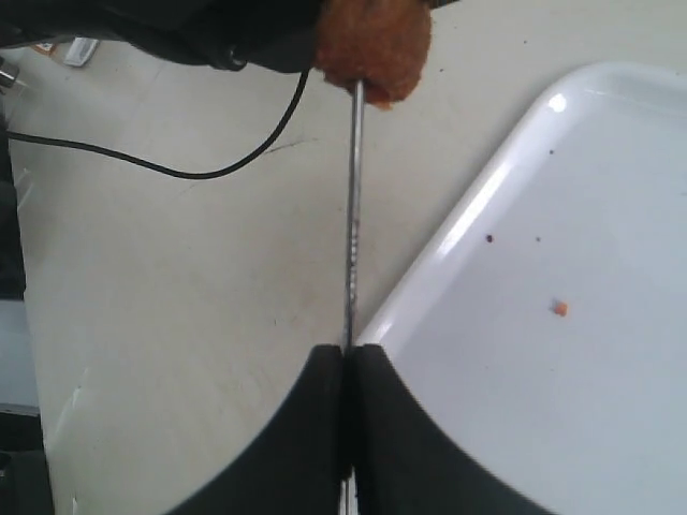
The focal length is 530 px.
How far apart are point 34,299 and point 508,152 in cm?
62.7

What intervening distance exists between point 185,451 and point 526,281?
24.5 cm

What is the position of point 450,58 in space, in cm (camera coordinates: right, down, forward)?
(6.5, -10.7, 32.1)

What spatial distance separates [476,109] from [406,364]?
0.142 m

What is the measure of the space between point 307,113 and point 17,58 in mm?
1639

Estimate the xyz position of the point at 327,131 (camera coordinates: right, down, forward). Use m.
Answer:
(-0.010, -0.075, 0.377)

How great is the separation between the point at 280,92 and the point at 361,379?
1.255ft

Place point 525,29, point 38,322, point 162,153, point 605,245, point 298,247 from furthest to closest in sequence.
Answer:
point 38,322 > point 162,153 > point 298,247 > point 525,29 > point 605,245

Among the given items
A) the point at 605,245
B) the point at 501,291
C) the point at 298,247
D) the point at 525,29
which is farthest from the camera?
the point at 298,247

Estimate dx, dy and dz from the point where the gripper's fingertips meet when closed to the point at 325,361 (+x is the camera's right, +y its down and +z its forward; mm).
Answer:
(-5, -9, -15)

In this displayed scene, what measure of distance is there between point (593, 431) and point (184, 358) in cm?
28.4

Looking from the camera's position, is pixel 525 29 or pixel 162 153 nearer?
pixel 525 29

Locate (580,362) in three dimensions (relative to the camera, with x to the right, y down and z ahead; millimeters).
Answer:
(90, 47, 200)

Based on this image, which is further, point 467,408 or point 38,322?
point 38,322

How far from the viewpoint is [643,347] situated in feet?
0.618

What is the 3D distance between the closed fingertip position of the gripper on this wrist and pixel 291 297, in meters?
0.215

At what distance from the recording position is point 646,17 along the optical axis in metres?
0.242

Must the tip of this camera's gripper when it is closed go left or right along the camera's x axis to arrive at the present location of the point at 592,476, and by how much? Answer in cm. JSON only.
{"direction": "right", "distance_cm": 8.4}

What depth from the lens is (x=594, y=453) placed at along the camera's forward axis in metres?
0.186

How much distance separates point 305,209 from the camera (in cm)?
35.8

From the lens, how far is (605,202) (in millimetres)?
218

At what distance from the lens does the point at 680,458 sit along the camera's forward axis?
6.65 inches

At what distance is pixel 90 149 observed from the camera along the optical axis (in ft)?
2.478

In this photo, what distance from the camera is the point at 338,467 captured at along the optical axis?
8.2 cm

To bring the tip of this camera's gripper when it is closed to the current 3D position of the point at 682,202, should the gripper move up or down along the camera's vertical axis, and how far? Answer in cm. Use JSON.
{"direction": "up", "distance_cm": 4.6}

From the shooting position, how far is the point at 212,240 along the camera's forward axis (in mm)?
427

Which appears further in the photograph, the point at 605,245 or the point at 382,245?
the point at 382,245
